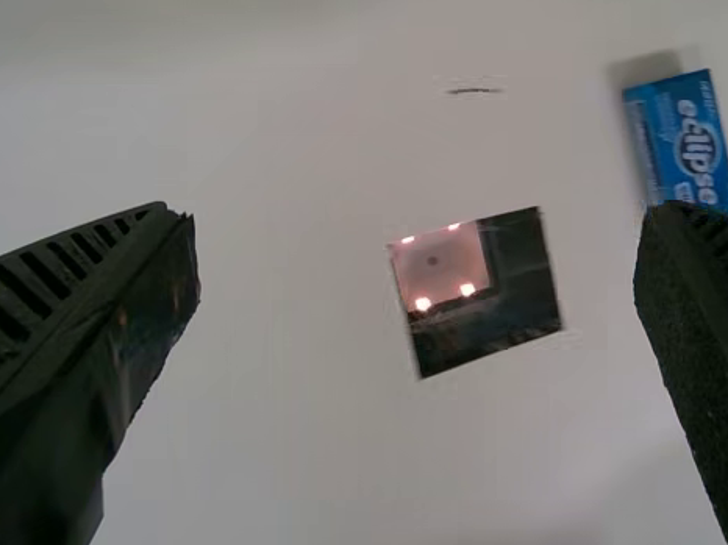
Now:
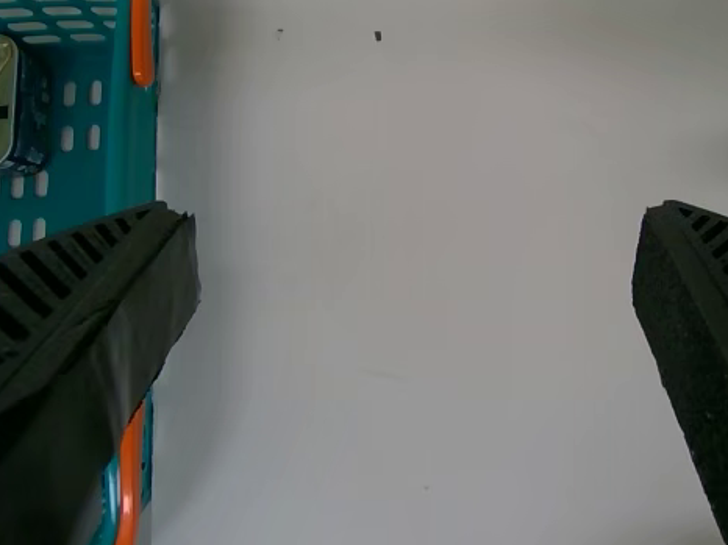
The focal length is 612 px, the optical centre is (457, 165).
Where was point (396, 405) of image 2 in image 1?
out of view
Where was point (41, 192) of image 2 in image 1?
out of view
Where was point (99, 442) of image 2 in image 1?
on the gripper
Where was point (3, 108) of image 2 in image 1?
out of view
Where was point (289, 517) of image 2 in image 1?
out of view
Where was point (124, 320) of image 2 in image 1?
on the gripper
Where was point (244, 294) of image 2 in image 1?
out of view
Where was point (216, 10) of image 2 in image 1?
out of view
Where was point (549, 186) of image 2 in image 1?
[119, 167]
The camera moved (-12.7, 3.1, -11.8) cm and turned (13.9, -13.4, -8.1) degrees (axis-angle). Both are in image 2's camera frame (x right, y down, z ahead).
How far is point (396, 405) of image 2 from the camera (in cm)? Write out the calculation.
In image 1: out of view, so can't triangulate
Depth by eye ≈ 33.1 cm
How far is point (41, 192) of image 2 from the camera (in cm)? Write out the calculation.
In image 1: out of view, so can't triangulate
Depth by eye ≈ 46.8 cm
